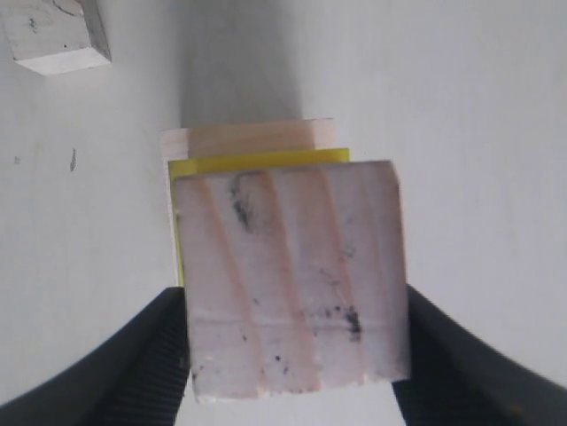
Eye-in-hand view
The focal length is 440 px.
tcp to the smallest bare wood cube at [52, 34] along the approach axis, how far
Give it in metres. 0.158
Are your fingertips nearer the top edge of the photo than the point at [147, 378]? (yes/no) Yes.
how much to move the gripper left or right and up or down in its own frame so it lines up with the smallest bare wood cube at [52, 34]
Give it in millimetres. left by 125 and up by 72
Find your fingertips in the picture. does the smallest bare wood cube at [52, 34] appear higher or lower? Higher.
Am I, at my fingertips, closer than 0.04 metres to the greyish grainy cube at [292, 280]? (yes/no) Yes.
